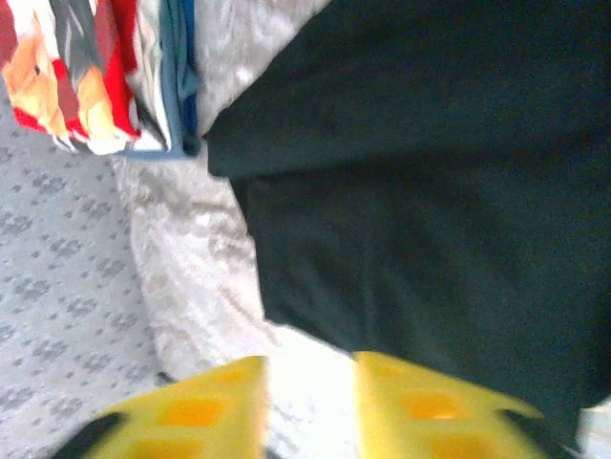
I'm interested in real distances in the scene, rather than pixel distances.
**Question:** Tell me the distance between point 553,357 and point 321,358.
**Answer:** ~21.9 centimeters

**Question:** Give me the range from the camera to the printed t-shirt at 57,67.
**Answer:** ~38.8 centimeters

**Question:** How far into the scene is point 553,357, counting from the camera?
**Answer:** ~18.8 centimeters

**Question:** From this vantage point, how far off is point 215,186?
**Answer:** ~43.3 centimeters

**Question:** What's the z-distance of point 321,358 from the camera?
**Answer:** ~36.6 centimeters

